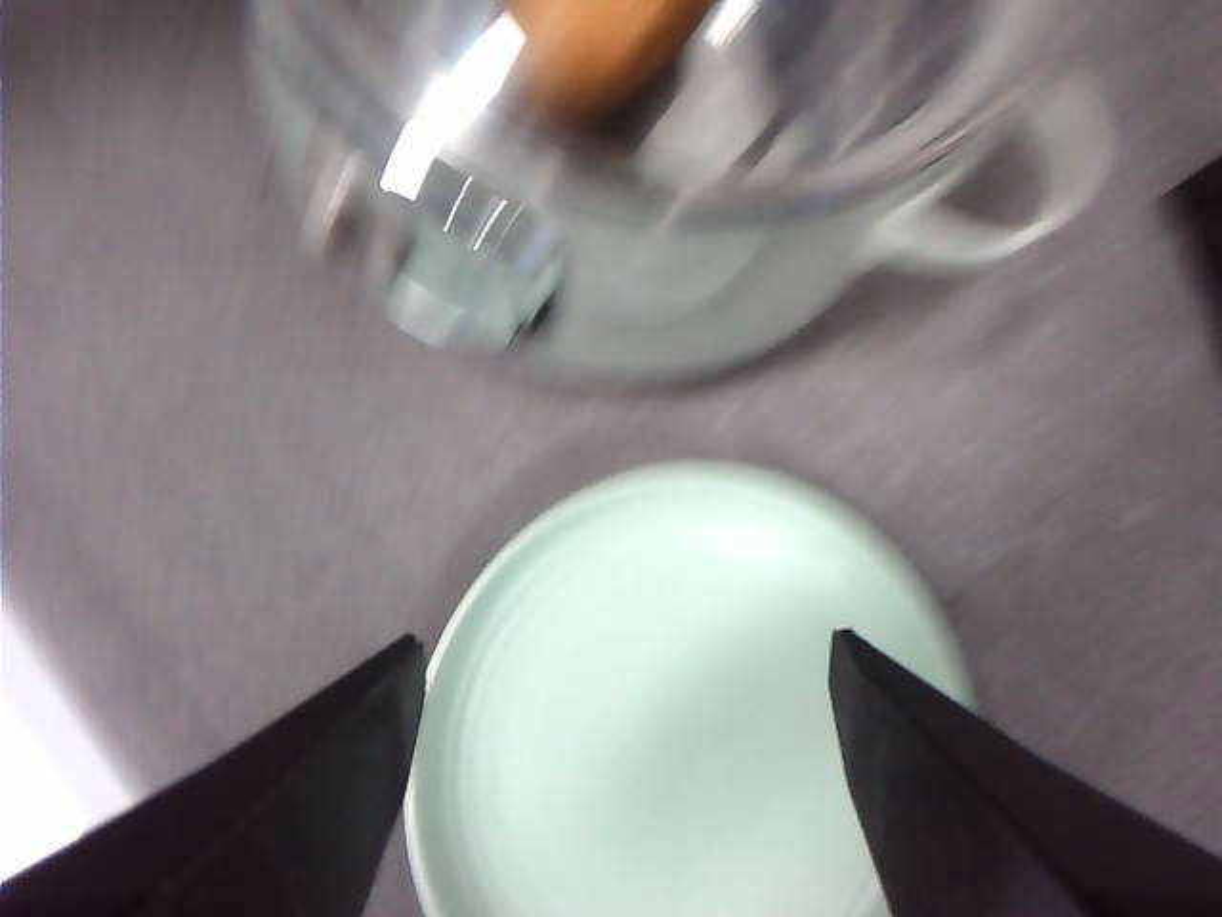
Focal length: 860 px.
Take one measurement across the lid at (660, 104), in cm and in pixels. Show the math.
Physical span ~ 17.8 cm
Edge pixels: (365, 104), (1007, 104)
Apparent span = 1007 - 365 = 642 px
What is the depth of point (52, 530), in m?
0.300
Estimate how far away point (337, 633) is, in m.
0.308
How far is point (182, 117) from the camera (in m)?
0.339
